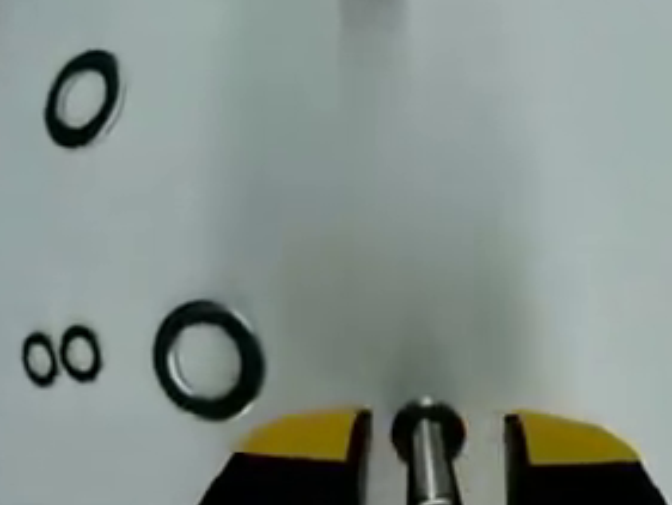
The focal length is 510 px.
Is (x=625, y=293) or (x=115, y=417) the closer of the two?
(x=625, y=293)

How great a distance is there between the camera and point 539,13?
0.449 feet

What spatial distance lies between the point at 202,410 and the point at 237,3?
12.9cm

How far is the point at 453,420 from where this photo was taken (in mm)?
130

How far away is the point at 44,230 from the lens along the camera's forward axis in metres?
0.158

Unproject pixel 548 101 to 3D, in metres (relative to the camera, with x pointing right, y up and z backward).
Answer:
(0.062, 0.044, -0.135)

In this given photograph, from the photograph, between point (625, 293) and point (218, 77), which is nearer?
point (625, 293)

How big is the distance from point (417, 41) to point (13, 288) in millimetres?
164

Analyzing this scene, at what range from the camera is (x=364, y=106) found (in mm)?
143

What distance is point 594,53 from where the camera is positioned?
0.133 meters

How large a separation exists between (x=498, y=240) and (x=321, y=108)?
0.064m

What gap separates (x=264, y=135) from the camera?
0.483 feet

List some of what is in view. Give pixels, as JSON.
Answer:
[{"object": "small bolt", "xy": [426, 467]}]

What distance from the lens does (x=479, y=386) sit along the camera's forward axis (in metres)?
0.132

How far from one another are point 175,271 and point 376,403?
0.070 meters

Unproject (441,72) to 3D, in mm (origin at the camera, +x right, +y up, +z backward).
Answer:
(30, 53, -140)

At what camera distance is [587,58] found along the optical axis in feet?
0.439
